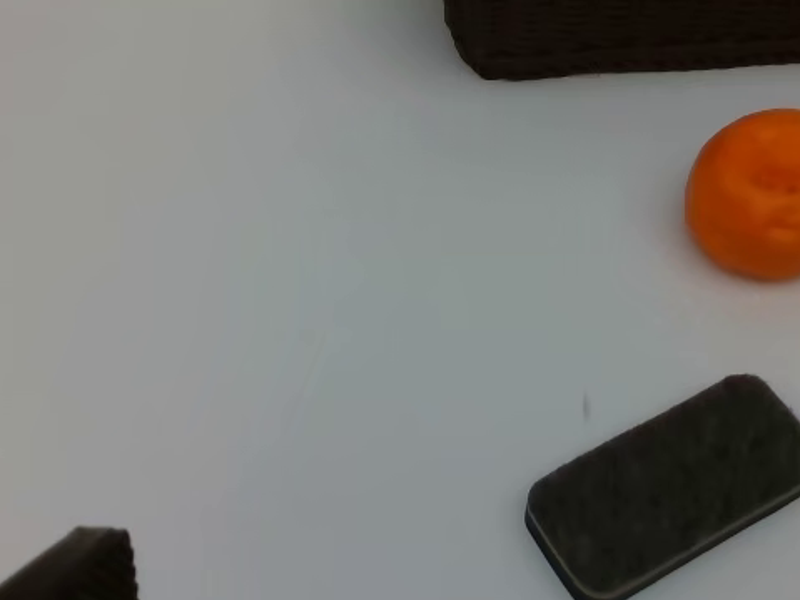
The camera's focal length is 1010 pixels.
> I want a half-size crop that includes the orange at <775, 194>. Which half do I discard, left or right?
left
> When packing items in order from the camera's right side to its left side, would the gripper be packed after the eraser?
yes
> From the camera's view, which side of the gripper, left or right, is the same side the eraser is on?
right
